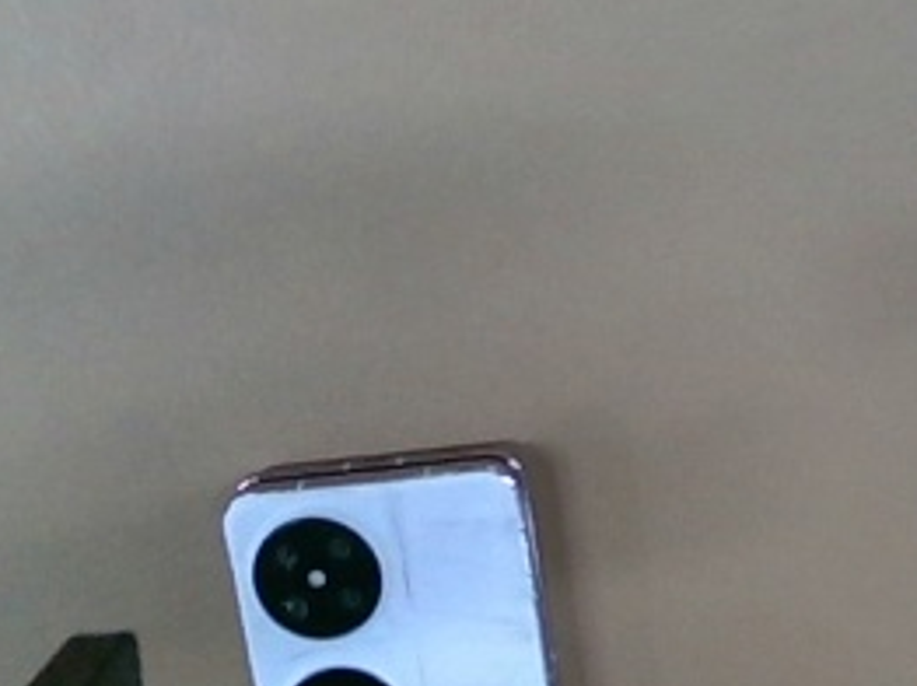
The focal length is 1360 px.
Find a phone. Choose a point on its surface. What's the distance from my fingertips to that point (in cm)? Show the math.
Where the fingertips would meet: at (545, 649), depth: about 16.4 cm
Phone: at (383, 568), depth: about 32.6 cm
Ahead = object depth - fingertip depth = 32.6 - 16.4 = 16.2 cm
Right of the fingertips: about -5.0 cm
Down from the fingertips: about 4.0 cm
Total distance = sqrt(ahead^2 + right^2 + down^2) = sqrt(16.2^2 + (-5.0)^2 + 4.0^2) = 17.4 cm
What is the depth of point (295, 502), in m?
0.325
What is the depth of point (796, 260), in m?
0.327
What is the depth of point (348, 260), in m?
0.332
